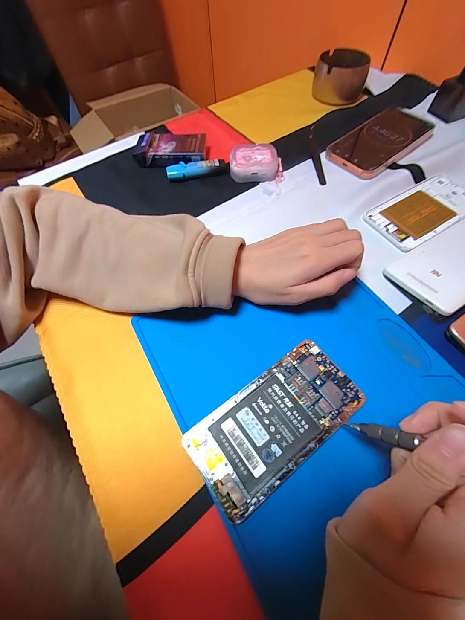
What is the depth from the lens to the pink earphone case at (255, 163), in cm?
36.3
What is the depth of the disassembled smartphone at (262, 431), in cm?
21.6
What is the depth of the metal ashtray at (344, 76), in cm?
44.6
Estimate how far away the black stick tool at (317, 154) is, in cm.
38.6
